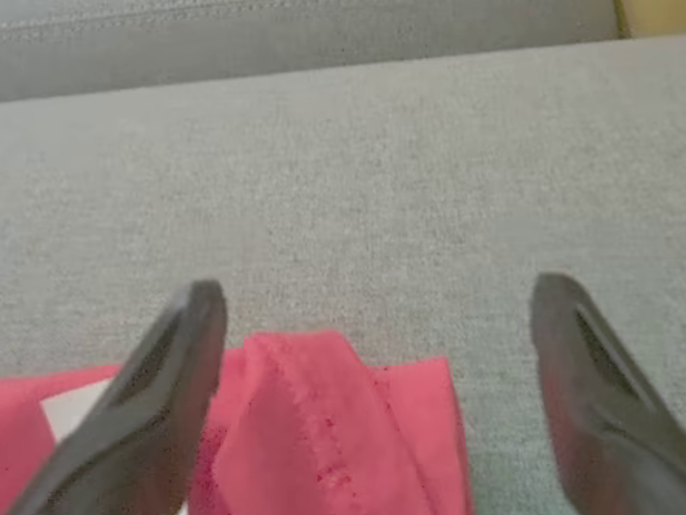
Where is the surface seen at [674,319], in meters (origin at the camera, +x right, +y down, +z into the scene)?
(0.082, 0.015, 0.185)

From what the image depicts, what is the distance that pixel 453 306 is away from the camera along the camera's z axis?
19.8cm

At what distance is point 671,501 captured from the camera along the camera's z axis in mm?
73

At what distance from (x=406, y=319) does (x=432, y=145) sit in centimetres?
8.3

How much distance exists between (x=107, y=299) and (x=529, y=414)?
0.121 m

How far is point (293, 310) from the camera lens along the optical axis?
20.4 centimetres

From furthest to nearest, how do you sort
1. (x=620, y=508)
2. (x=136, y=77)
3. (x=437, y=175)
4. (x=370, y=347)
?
(x=136, y=77), (x=437, y=175), (x=370, y=347), (x=620, y=508)

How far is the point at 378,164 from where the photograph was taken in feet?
0.831

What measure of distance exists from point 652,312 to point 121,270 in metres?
0.149

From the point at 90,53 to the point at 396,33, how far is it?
0.623 feet

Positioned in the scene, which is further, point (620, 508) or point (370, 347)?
point (370, 347)

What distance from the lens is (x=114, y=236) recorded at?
0.789 ft

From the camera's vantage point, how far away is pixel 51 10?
475mm

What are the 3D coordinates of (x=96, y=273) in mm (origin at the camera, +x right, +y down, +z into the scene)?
(-73, 5, 228)

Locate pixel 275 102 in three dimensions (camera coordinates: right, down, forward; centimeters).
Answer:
(-2.7, -6.2, 30.2)

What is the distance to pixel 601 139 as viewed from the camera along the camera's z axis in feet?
0.813

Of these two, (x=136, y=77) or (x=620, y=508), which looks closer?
(x=620, y=508)

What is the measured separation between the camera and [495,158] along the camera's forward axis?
0.806ft

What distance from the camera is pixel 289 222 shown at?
0.233 metres

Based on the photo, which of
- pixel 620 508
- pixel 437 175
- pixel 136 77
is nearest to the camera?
pixel 620 508

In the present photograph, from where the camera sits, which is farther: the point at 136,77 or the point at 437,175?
the point at 136,77

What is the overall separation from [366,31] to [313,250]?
274 millimetres

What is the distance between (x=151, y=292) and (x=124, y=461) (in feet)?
0.467
